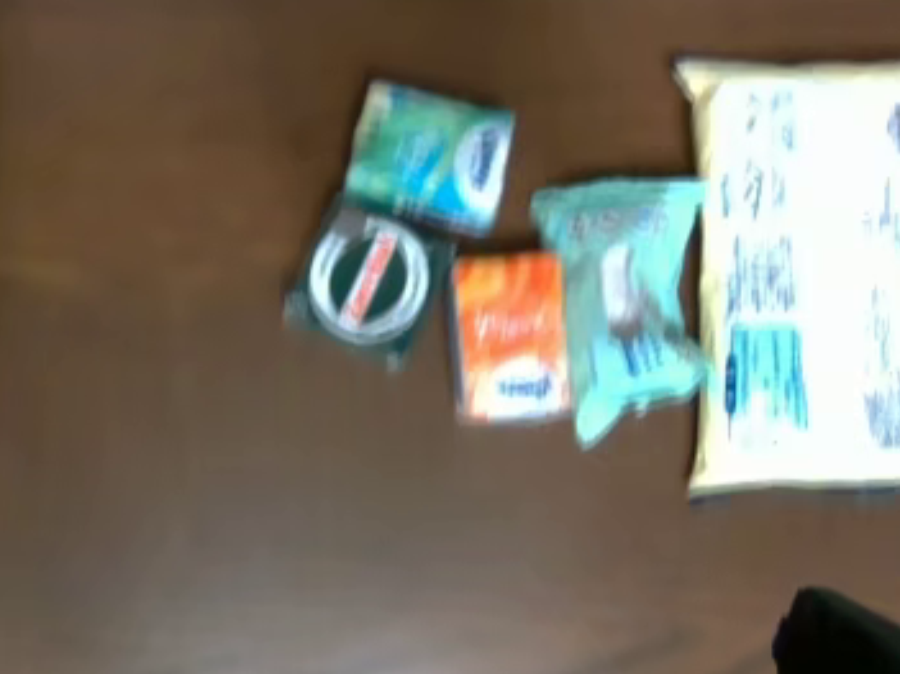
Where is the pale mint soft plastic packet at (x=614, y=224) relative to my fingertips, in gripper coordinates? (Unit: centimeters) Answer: right by 11.5, down by 5.0, forward by 30.3
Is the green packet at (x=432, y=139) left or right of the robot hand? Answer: right
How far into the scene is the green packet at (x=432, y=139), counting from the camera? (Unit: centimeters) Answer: 39.2
